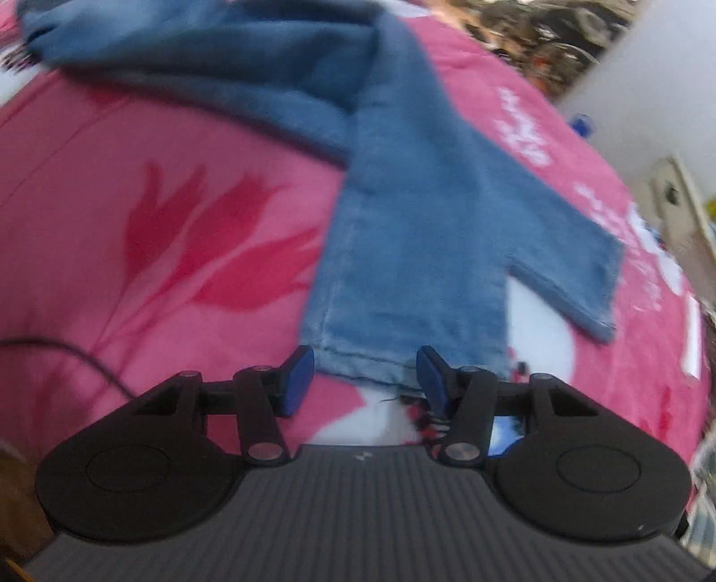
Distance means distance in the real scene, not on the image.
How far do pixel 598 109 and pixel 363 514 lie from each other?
135.6 centimetres

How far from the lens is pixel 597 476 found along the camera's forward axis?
0.141 feet

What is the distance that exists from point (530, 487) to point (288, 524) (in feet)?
0.129

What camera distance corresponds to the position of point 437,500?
0.146 feet

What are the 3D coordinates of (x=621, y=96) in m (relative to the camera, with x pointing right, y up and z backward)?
(0.906, 0.682, -0.762)

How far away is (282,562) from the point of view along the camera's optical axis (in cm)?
3.3

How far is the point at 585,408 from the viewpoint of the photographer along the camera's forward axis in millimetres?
70

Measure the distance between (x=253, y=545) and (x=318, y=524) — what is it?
1.0cm

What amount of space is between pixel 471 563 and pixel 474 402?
48 mm

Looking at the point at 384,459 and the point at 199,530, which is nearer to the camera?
the point at 199,530

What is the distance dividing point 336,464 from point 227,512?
0.022m

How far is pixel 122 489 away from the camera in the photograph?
3.9 centimetres

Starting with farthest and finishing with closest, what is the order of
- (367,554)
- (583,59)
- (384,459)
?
1. (583,59)
2. (384,459)
3. (367,554)

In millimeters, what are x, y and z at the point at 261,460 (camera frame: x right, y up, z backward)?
(-20, -32, -55)

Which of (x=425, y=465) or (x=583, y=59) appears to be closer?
(x=425, y=465)

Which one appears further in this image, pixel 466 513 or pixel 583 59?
pixel 583 59

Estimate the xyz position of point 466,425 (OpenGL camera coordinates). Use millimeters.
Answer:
(23, -30, -67)

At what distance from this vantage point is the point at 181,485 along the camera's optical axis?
0.044 m

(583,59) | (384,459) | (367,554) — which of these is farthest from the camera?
(583,59)

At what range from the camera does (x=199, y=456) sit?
0.052 metres

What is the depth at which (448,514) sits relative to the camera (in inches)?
1.63

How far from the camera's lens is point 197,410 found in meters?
0.071

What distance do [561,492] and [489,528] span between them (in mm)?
15
